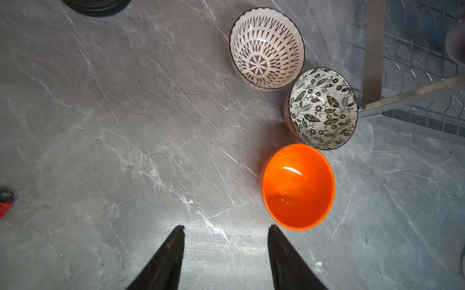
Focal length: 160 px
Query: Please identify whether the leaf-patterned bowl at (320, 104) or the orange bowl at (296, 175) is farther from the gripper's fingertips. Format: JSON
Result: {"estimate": "leaf-patterned bowl"}
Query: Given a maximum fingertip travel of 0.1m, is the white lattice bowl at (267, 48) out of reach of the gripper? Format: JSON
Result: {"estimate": true}
